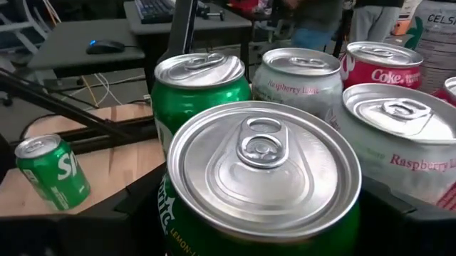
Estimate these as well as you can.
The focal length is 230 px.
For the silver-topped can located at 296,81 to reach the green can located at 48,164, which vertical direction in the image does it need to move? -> down
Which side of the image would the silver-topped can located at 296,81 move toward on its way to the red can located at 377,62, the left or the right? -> right
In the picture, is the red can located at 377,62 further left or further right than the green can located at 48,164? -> right
